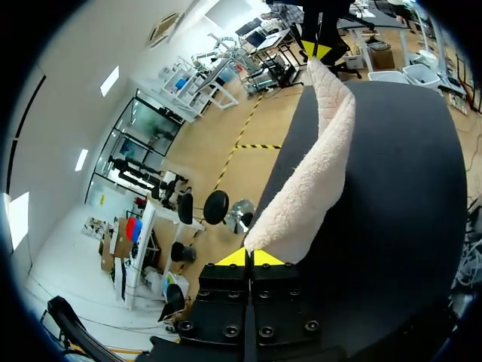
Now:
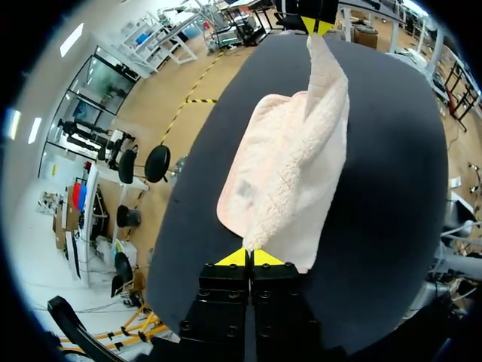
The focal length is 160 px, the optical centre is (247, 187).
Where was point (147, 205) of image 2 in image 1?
[203, 244]
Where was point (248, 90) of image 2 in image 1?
[301, 150]
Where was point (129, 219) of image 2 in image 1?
[184, 255]
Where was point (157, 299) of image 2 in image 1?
hidden
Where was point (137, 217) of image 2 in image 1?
[192, 254]
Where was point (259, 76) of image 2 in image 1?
[308, 135]
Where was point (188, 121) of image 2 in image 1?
[240, 166]
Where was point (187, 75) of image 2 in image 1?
[232, 120]
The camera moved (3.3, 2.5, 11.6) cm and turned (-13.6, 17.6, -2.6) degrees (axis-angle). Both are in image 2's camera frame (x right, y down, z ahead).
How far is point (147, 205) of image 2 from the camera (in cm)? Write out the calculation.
Match in image 1: (203, 244)
Lens distortion: too large to triangulate
Depth by eye ≈ 147.6 cm
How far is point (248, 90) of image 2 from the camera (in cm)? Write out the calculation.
Match in image 1: (301, 150)
Lens distortion: too large to triangulate
Depth by eye ≈ 37.9 cm
